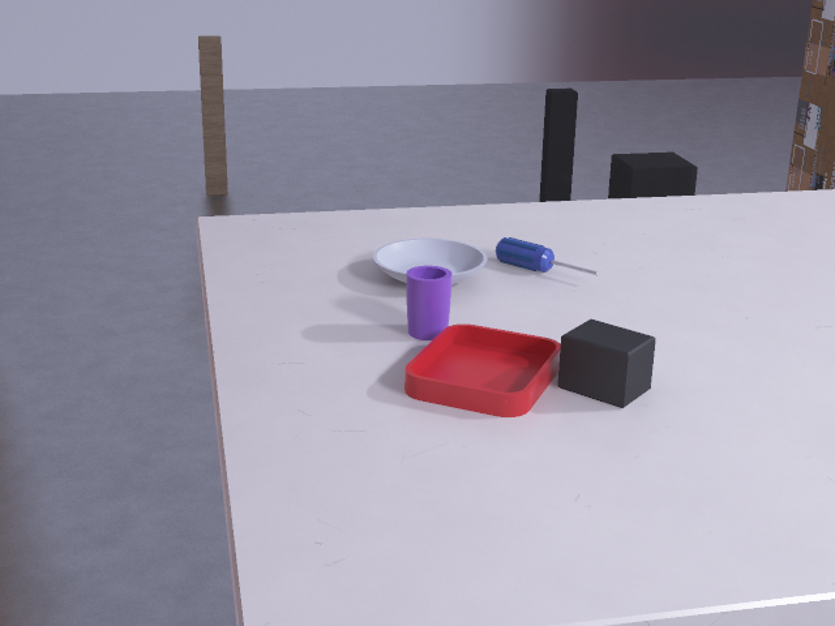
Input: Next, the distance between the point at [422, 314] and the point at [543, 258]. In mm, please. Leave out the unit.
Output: 166
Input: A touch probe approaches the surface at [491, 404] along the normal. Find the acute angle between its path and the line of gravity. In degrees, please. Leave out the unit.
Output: 90
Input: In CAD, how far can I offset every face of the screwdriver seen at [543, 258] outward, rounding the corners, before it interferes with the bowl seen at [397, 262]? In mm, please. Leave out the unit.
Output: 19
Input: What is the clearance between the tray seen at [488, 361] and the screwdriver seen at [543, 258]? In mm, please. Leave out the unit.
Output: 147
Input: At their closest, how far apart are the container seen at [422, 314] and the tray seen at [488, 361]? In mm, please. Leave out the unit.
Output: 12
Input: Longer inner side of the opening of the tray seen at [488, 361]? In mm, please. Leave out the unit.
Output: 88
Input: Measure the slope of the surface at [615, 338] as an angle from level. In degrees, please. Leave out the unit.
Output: 0
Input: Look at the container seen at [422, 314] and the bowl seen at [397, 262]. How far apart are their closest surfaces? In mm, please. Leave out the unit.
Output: 52
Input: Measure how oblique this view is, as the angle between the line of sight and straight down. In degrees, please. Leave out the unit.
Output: 68
